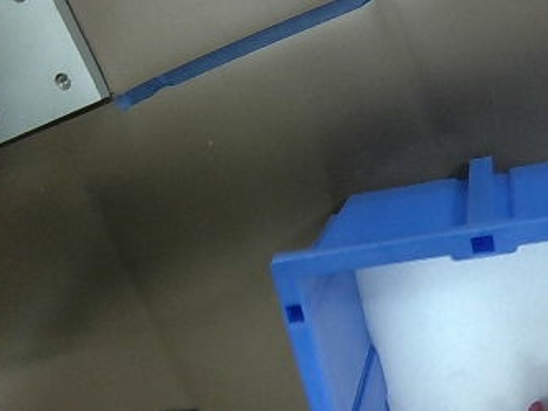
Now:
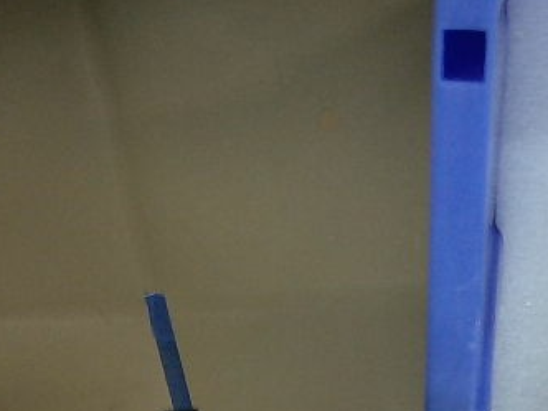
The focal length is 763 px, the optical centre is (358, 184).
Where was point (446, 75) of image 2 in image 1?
[290, 321]
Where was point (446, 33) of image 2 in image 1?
[286, 307]
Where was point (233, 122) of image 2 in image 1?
[218, 305]
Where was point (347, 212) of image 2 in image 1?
hidden
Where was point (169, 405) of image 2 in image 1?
out of view
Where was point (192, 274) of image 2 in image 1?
[213, 397]
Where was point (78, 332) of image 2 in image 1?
out of view
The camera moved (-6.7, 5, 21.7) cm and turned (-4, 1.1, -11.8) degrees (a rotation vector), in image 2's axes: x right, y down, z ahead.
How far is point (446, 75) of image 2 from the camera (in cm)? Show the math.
In image 1: (290, 321)
Lens distortion: small
With the camera's turn undone = (290, 321) rotated by (4, -1.1, 11.8) degrees = (255, 249)
Parallax in x = 255 - 446 = -191 px
Pixels from centre = 255 - 358 = -103 px
Depth = (focal length * move right - pixels from centre * move ahead) / parallax = (763 * (-6.7) - (-103) * 21.7) / (-191) = (-5112.1 - (-2235.1)) / (-191) = -2877 / (-191) = 15.1 cm
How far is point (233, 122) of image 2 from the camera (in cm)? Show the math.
In image 1: (218, 305)
Lens distortion: small
With the camera's turn undone = (218, 305) rotated by (4, -1.1, 11.8) degrees = (188, 219)
Parallax in y = 219 - 122 = 97 px
Pixels from centre = 219 - 184 = 35 px
Depth = (focal length * move down - pixels from centre * move ahead) / parallax = (763 * 5 - 35 * 21.7) / 97 = (3815 - 759.5) / 97 = 3055.5 / 97 = 31.5 cm
